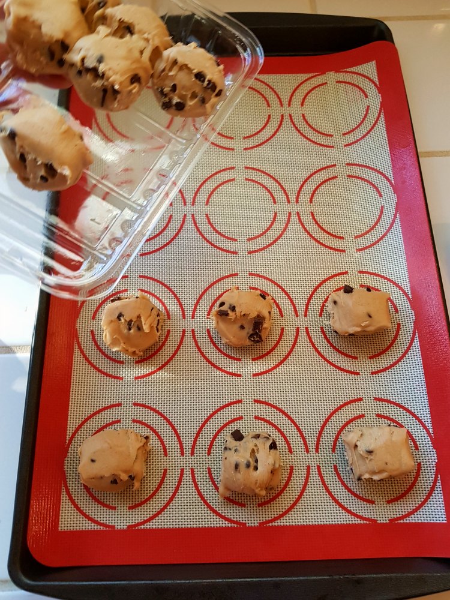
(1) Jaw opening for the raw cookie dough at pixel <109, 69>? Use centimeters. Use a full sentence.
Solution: The raw cookie dough at pixel <109, 69> is roughly 4.9 centimeters across.
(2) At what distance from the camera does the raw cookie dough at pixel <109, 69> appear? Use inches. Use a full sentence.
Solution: Measured from the camera, the raw cookie dough at pixel <109, 69> is 16.7 inches away.
